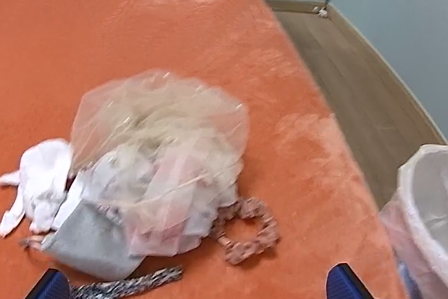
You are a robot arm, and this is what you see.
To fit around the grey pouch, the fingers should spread 74 mm.
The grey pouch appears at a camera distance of 281 mm.
